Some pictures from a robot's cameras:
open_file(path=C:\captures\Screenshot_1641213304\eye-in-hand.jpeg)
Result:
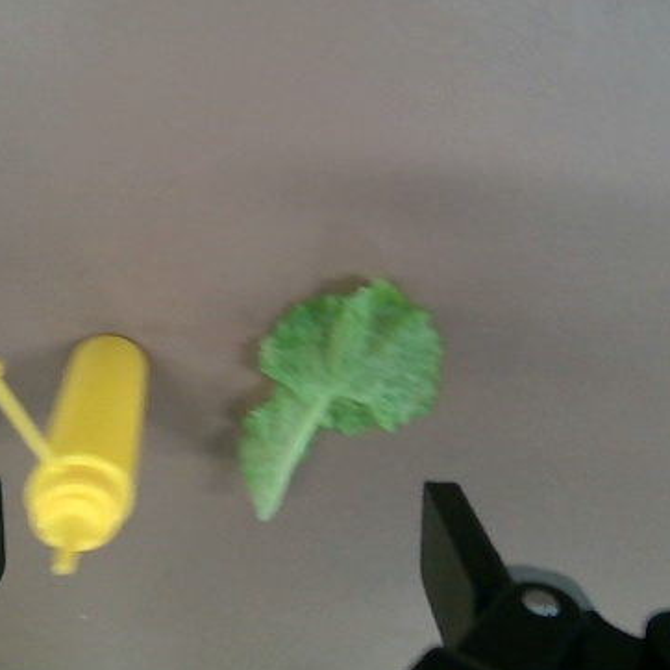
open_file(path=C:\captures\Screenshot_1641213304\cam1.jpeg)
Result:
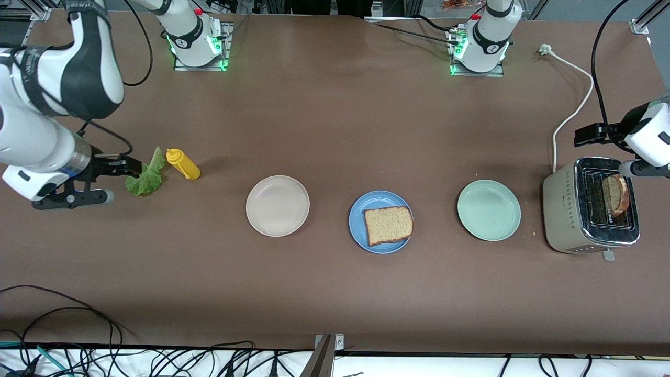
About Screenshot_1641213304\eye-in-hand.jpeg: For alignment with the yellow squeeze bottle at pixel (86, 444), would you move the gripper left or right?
Left, no doubt.
